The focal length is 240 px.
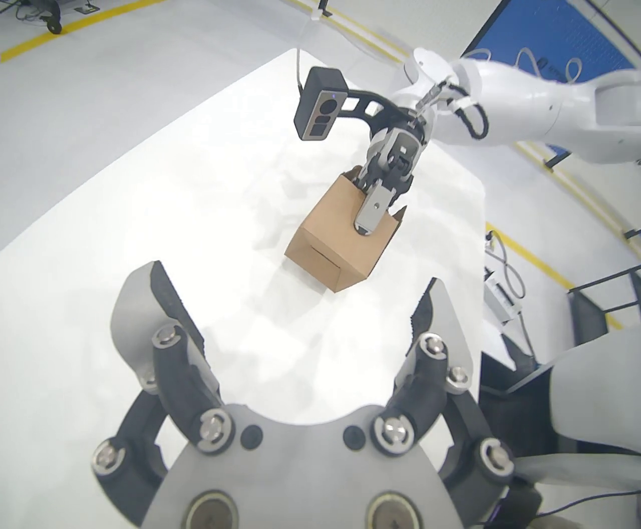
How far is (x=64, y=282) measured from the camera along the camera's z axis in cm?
22.1

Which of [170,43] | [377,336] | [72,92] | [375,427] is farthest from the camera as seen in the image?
[170,43]

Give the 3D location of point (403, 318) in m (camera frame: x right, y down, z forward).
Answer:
(0.142, 0.072, 0.348)

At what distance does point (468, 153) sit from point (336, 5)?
1974 millimetres

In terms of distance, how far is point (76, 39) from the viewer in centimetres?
115.2

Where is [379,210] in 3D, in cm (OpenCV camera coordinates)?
(7.0, -5.6, 22.8)

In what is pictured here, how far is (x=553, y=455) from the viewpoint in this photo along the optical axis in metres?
0.403

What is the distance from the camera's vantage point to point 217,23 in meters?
1.607

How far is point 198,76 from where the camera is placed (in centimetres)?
130.8

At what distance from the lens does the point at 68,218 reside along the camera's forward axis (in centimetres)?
24.4

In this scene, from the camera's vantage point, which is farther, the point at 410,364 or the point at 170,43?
the point at 170,43

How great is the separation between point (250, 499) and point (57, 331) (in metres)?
0.267

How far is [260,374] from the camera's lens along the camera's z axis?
0.820 ft

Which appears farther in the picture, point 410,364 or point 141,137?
point 141,137

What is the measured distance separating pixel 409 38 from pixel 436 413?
322.3 centimetres

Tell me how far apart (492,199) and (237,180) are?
2.114 meters

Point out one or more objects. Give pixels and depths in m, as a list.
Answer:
- carton [330,239]: 0.233 m

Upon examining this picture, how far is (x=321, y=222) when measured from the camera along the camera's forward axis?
0.235m
